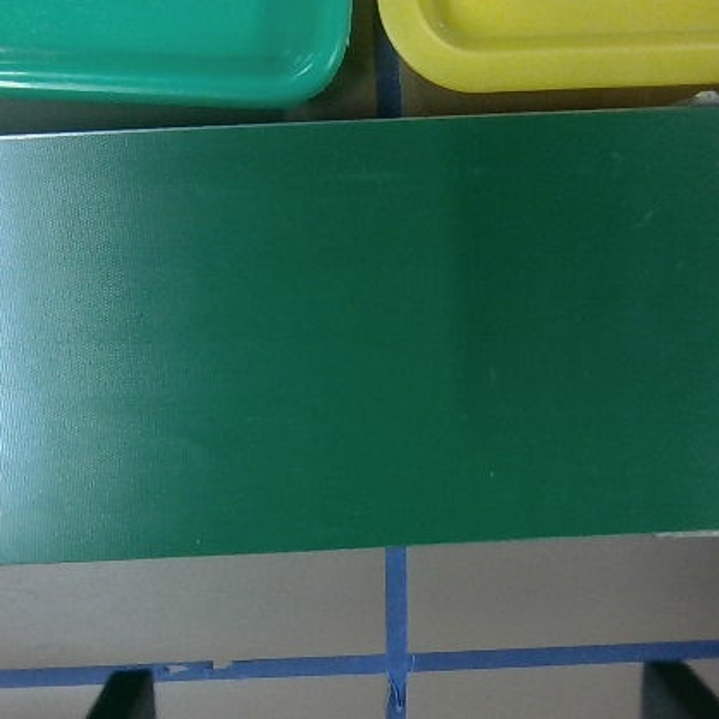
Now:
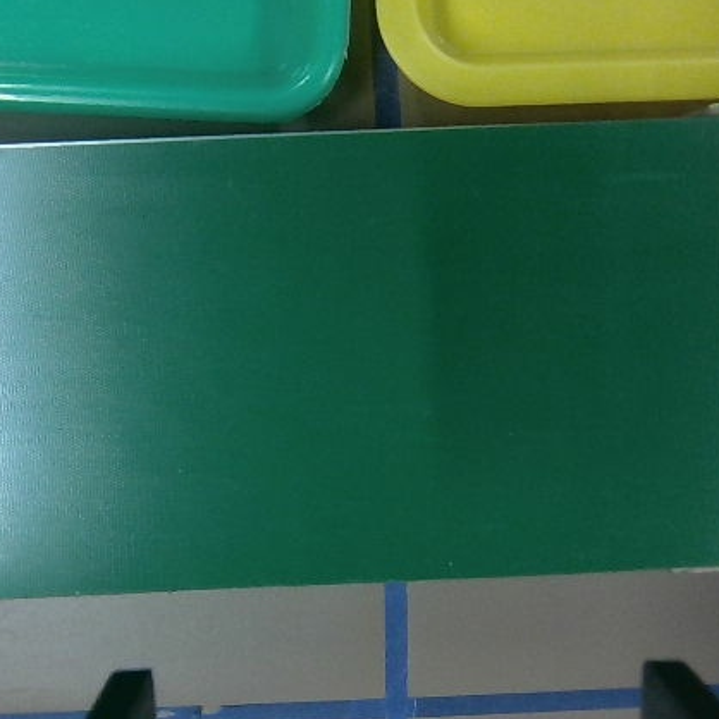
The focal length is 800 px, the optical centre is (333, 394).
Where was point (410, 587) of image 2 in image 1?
[410, 549]
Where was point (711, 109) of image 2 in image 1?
[698, 98]
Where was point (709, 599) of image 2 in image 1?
[693, 561]
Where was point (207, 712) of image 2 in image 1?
[218, 667]
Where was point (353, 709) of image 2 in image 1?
[355, 664]
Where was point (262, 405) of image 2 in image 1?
[269, 381]
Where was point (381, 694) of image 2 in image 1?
[381, 649]
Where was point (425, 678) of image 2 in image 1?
[424, 634]
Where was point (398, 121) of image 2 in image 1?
[398, 107]
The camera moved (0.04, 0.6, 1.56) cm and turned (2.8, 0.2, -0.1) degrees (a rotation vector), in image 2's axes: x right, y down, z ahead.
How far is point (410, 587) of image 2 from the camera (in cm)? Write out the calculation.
Same point in image 1: (410, 549)
Lens distortion: small
Corrected for the turn = (410, 549) rotated by (-2.8, -0.2, 0.1) degrees = (408, 590)
Parallax in y = 590 - 587 = 3 px, too small to triangulate
Estimated depth ≈ 35.2 cm
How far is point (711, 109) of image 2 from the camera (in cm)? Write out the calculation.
Same point in image 1: (698, 98)
Lens distortion: small
Corrected for the turn = (698, 98) rotated by (-2.8, -0.2, 0.1) degrees = (689, 143)
Parallax in y = 143 - 109 = 34 px
Pixels from centre = 143 - 394 = -251 px
Depth = (focal length * move down - pixels from centre * move ahead) / parallax = (800 * 0.6 - (-251) * 1.56) / 34 = (480 - (-391.56)) / 34 = 871.56 / 34 = 25.6 cm
